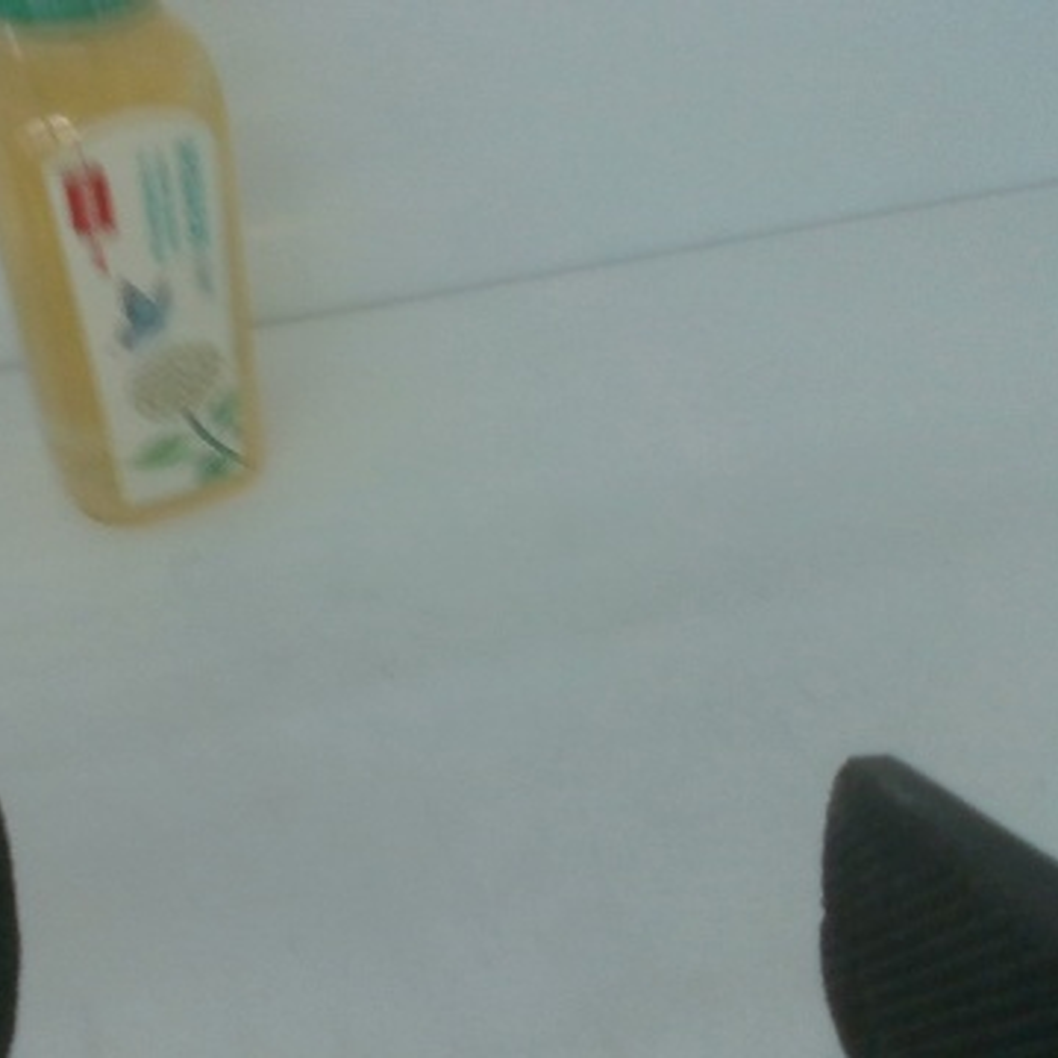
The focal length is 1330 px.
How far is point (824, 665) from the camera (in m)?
0.35
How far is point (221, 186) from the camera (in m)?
0.33
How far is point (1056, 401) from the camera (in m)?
0.43
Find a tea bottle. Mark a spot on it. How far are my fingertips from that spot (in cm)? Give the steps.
Where the fingertips would meet: at (426, 855), depth ≈ 11.9 cm
Tea bottle: at (113, 265), depth ≈ 32.8 cm
Forward = object depth − fingertip depth = 32.8 − 11.9 = 20.9 cm
Right of the fingertips ≈ -7.1 cm
Down from the fingertips ≈ -9.5 cm
Total distance = √(forward² + right² + down²) = √(20.9² + (-7.1)² + (-9.5)²) = 24.0 cm
